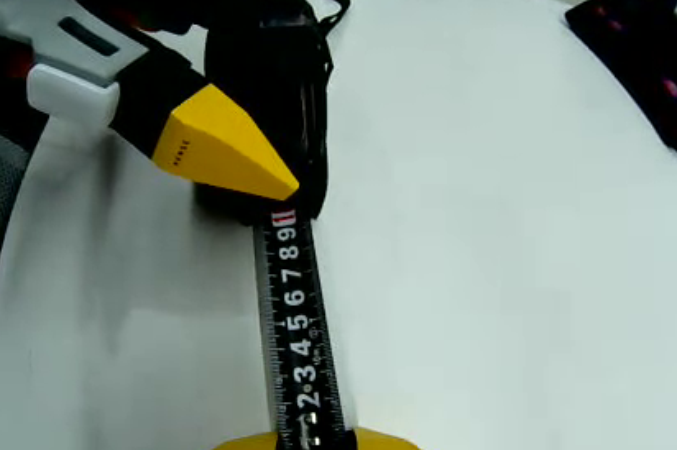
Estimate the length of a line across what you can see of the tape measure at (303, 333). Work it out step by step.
Physical span ≈ 2.4 cm
Endpoints: (262, 340), (327, 329)
Apparent span = √((327 − 262)² + (340 − 329)²) = 66 px
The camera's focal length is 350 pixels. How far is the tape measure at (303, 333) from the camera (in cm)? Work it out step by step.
Depth = focal length × physical span ÷ apparent span = 350 × 2.4 ÷ 66 = 12.7 cm
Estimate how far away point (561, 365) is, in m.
0.133
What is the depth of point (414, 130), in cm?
18.9
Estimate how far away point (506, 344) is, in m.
0.139
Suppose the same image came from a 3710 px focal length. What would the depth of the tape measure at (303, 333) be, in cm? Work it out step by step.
Depth = focal length × physical span ÷ apparent span = 3710 × 2.4 ÷ 66 = 134.9 cm
